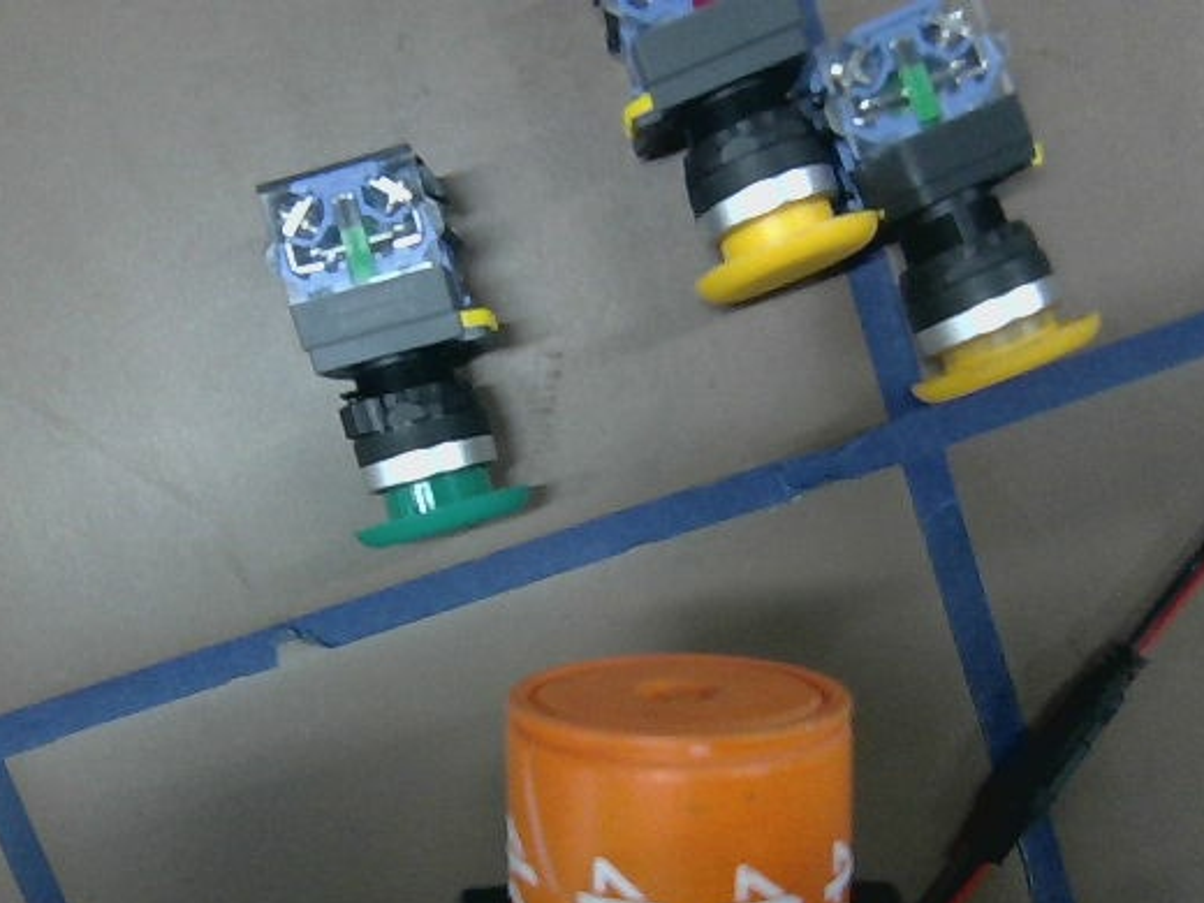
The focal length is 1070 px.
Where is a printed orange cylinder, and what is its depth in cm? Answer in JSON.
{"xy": [679, 786], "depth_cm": 12.5}
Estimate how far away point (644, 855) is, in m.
0.127
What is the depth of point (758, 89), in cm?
21.1
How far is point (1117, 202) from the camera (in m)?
0.240
